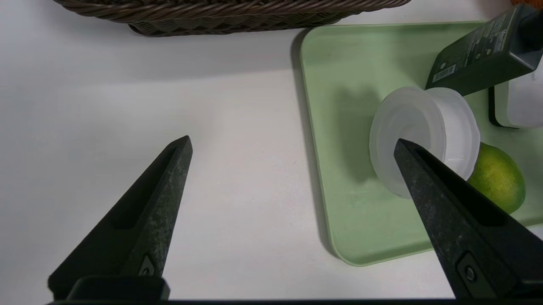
Q: Find the distance between the spot at (435, 131) and the camera. Round it.
A: Around 22 cm.
Q: Could you figure out which of the spot at (228, 176) and the spot at (451, 140) is farther away?
A: The spot at (228, 176).
Q: I need to know which is nearer the camera, the spot at (216, 169) or the spot at (107, 257).
A: The spot at (107, 257).
Q: Distance between the table @ (169, 106) and the spot at (107, 257) please
Round it.
A: Around 24 cm.
Q: I need to know: is the table @ (169, 106) over 40 cm from the camera?
A: Nope.
Q: How far is the spot at (100, 28) from me, looking through this camera? Round it.
A: Around 28 cm.
